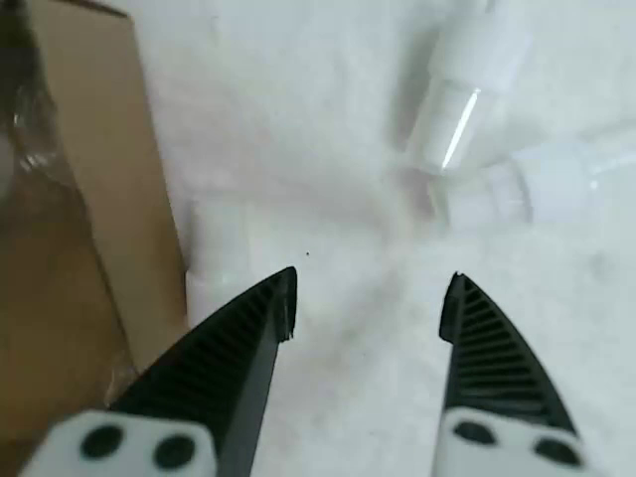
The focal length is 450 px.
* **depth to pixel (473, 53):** 13 centimeters
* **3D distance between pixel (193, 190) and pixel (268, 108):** 4 centimeters
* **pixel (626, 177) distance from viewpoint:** 14 centimeters
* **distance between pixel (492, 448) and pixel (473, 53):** 11 centimeters
